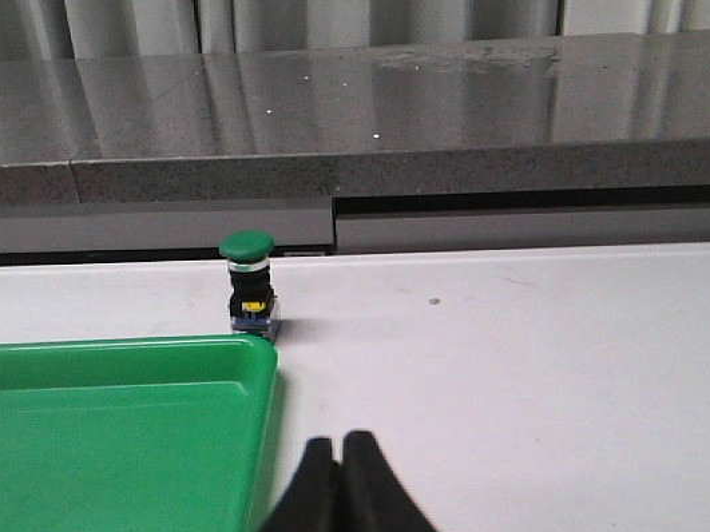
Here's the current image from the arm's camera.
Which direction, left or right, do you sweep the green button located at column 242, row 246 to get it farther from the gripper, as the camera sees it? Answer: left
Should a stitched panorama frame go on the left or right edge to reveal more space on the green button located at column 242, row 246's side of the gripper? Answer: left
